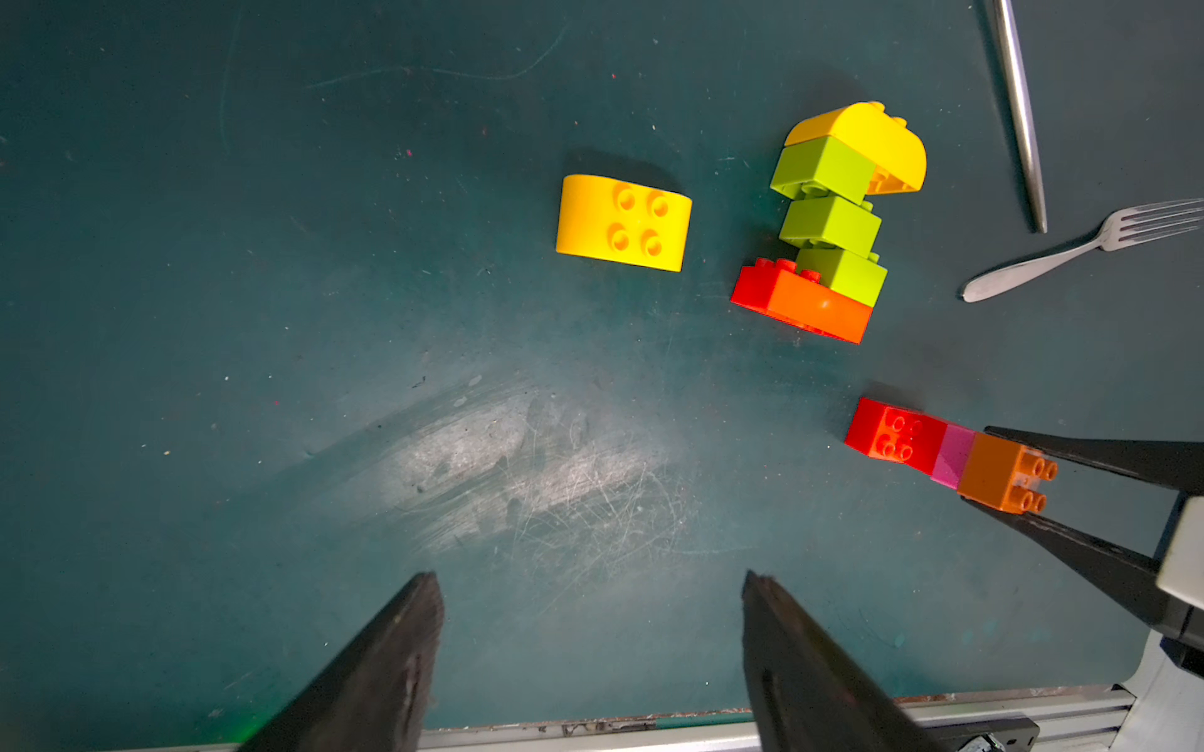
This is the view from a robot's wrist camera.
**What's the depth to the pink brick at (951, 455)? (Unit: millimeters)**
Roughly 242mm.

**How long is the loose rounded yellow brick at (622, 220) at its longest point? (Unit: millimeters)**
59mm or so.

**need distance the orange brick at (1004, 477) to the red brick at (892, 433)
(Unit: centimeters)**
Around 5.9cm.

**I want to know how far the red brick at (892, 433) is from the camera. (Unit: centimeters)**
The depth is 26.7cm.

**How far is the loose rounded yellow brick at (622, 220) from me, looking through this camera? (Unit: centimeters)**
It's roughly 18.4cm from the lens.

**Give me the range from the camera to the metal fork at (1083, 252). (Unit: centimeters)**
Depth: 30.0cm.

